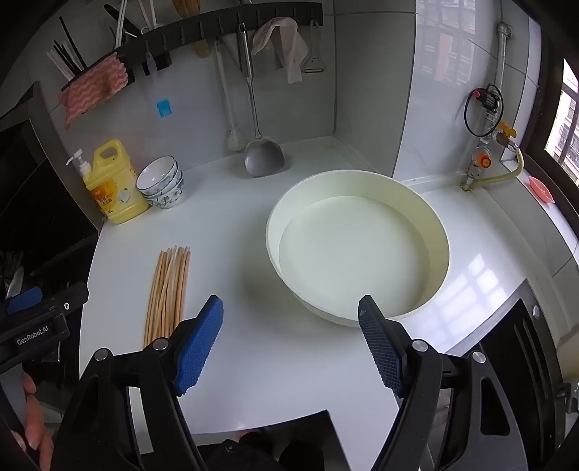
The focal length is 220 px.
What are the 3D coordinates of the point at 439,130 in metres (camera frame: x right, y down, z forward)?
(0.314, -0.246, 0.345)

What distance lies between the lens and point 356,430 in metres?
0.213

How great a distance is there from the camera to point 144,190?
1.365 feet

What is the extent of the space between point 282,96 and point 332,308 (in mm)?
496

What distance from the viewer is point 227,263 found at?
39.2 centimetres

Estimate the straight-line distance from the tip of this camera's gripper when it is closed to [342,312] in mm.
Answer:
190

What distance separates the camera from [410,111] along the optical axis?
0.988 feet

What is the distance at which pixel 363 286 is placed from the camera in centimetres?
31.8

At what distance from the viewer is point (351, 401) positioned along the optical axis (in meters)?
0.241

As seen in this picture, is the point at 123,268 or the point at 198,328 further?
the point at 123,268

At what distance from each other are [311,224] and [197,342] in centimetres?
33.5

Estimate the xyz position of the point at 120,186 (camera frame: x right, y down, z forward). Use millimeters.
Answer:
(-417, -147, 413)

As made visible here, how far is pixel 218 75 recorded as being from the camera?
37.7cm

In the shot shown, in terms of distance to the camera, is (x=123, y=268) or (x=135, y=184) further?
(x=135, y=184)

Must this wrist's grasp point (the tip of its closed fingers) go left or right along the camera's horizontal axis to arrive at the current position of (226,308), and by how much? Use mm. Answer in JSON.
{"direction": "left", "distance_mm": 105}

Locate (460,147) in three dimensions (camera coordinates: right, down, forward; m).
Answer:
(0.428, -0.250, 0.395)

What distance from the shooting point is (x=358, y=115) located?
1.477 feet

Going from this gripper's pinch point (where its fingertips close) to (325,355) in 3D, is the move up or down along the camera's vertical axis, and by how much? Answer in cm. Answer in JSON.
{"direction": "down", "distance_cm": 11.7}

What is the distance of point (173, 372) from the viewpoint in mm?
63

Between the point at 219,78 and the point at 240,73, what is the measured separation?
4.9cm

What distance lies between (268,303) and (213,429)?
22.0 cm

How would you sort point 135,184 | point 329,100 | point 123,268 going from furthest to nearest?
1. point 329,100
2. point 135,184
3. point 123,268

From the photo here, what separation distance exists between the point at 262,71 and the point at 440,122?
1.344ft

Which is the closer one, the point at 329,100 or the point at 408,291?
the point at 408,291

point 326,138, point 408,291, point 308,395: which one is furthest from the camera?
point 326,138

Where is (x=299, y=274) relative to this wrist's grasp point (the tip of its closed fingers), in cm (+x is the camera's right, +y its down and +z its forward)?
(1.3, 0.7, 21.0)

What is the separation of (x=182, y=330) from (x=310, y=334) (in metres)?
0.255
